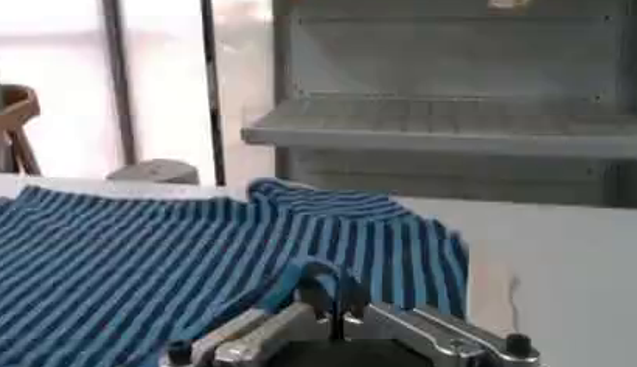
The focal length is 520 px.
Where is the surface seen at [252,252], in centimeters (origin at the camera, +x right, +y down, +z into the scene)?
(-5.8, 6.1, 45.4)

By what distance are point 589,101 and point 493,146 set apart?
1.479ft

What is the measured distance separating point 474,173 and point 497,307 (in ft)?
3.666

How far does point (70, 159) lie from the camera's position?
6.753 ft

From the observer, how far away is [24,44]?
1940mm

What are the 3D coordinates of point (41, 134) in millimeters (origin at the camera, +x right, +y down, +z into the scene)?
(-1111, -195, 2053)

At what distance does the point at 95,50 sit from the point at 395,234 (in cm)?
173.6

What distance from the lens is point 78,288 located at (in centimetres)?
39.9

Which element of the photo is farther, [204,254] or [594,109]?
[594,109]

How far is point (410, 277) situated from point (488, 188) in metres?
1.104

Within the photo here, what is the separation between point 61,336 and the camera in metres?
0.340

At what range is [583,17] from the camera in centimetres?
126.6

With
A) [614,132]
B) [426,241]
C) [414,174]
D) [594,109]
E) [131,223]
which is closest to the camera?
[426,241]

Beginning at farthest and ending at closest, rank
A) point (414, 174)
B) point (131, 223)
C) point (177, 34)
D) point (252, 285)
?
point (177, 34) → point (414, 174) → point (131, 223) → point (252, 285)

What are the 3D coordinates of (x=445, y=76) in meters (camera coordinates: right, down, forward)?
(0.342, -0.287, 1.390)

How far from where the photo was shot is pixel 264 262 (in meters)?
0.432

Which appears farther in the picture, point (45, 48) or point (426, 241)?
point (45, 48)

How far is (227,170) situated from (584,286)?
893 mm

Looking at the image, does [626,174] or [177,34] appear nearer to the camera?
[626,174]

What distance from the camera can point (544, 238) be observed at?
463mm

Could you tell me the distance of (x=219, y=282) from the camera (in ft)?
1.330

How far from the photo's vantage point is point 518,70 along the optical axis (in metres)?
1.342

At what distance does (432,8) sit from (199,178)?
39.83 inches
